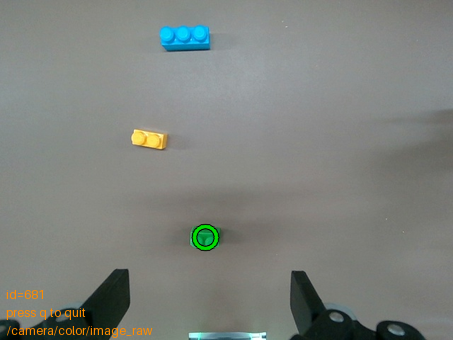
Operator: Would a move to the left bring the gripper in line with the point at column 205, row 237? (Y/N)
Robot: Y
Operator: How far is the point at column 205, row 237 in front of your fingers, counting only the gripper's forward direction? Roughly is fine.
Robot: 42 cm in the pointing direction.
